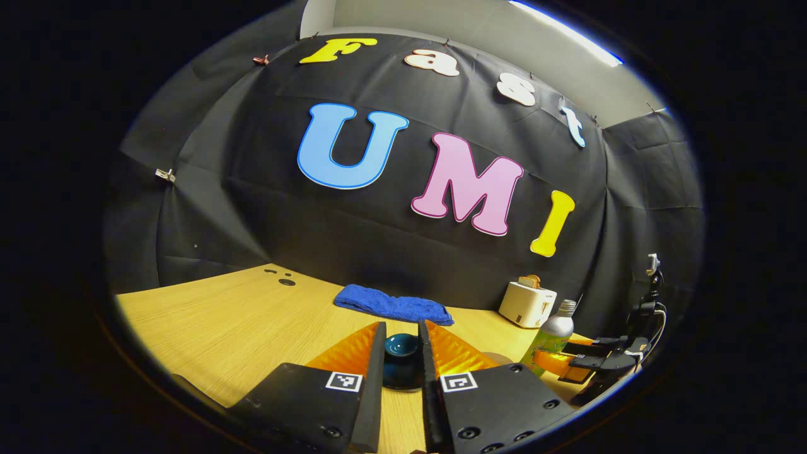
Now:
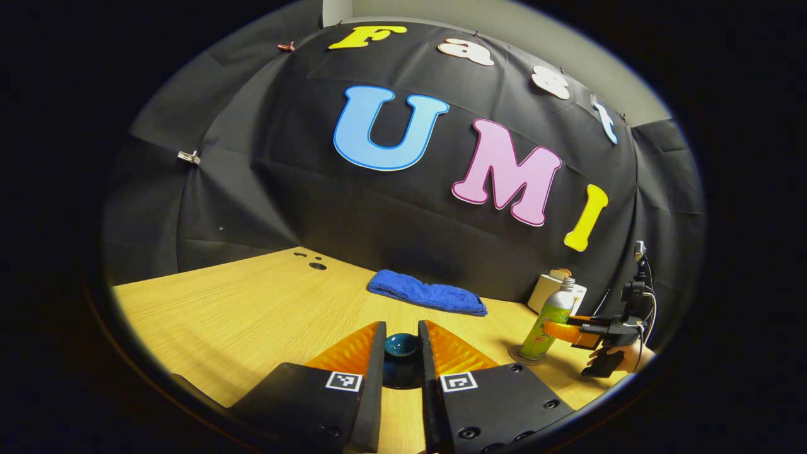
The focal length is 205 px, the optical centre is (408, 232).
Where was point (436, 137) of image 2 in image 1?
[396, 153]
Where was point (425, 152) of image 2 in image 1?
[385, 169]
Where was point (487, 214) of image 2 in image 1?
[447, 227]
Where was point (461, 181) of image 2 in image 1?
[420, 197]
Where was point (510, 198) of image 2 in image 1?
[470, 210]
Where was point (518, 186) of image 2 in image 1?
[478, 198]
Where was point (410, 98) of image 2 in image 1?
[371, 115]
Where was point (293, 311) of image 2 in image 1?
[262, 324]
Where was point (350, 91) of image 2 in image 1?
[315, 109]
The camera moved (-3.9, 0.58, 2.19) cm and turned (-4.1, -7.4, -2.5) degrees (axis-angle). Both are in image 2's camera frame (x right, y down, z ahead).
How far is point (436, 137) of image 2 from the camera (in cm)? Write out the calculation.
Match in image 1: (396, 153)
Lens distortion: too large to triangulate
Depth by eye ≈ 58.9 cm
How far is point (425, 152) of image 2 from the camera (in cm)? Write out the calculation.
Match in image 1: (385, 169)
Lens distortion: too large to triangulate
Depth by eye ≈ 59.9 cm
